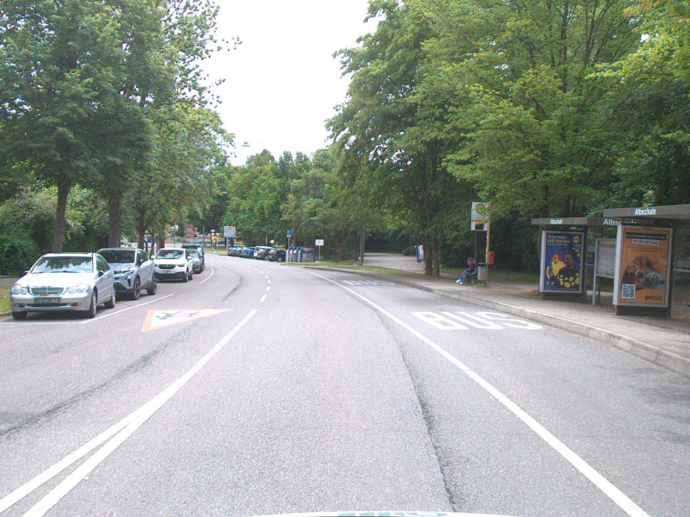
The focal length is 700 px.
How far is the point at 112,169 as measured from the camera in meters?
23.7

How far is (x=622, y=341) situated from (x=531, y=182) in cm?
1249

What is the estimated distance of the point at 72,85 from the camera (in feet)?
67.2

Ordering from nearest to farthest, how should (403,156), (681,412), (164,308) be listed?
1. (681,412)
2. (164,308)
3. (403,156)

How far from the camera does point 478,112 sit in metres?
24.1

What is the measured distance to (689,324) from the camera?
14.9 meters

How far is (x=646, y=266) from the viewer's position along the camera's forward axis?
55.4 feet

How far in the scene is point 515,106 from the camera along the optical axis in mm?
24563

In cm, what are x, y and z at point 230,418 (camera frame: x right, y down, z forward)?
(-108, 144, 661)

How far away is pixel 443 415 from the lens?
21.7 ft

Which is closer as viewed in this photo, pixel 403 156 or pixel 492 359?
pixel 492 359

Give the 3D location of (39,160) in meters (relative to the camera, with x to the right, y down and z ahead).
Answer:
(-10.73, -3.30, 24.65)

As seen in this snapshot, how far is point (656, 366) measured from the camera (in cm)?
935

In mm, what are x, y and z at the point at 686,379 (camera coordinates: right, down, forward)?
(4181, 1411, 8456)

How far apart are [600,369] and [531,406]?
259 cm

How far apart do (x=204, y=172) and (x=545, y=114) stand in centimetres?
2180

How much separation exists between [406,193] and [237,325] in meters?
25.8

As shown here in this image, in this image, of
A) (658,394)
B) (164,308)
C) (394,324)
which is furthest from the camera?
(164,308)

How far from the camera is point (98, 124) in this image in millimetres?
22918

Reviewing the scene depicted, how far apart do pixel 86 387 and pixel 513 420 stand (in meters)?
4.77

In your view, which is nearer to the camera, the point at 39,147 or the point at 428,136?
the point at 39,147

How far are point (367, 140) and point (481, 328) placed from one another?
84.9ft

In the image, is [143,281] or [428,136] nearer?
[143,281]
